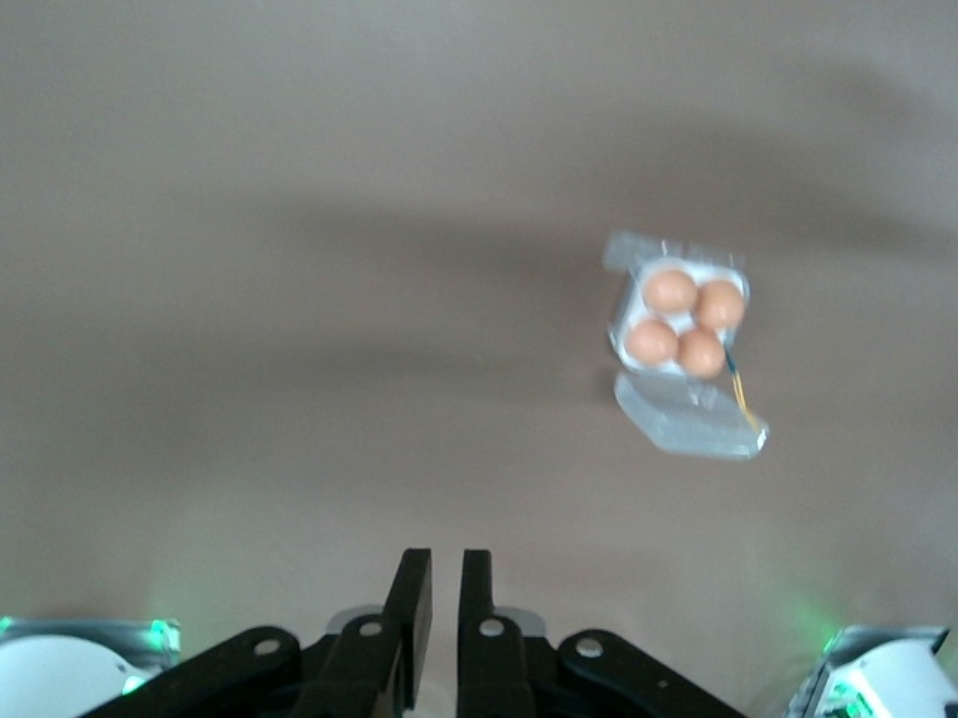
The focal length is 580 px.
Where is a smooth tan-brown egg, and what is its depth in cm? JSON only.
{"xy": [650, 343], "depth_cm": 48.2}
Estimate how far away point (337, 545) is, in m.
0.590
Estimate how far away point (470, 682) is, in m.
0.094
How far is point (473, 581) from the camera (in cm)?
14.1
